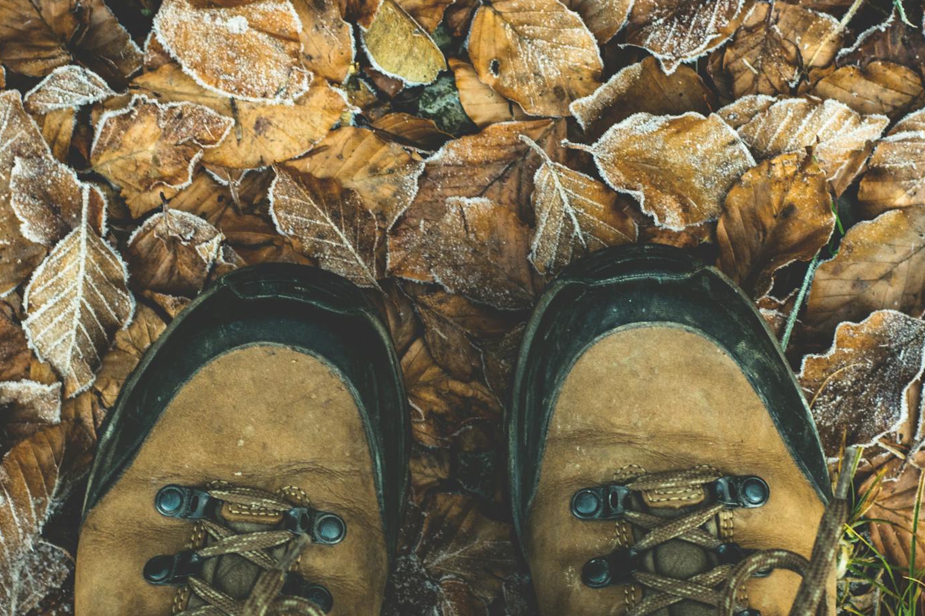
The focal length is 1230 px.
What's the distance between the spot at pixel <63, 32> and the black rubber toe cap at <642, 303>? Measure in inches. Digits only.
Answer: 9.5
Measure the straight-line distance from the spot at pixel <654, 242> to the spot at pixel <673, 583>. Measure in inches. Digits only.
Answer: 5.2
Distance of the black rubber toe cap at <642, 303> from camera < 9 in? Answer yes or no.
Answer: no
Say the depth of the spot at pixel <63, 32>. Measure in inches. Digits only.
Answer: 18.2
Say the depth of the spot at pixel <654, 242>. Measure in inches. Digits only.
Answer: 18.8
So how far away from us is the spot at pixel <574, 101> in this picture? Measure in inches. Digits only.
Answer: 18.4
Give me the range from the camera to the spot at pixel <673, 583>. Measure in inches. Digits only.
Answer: 17.4
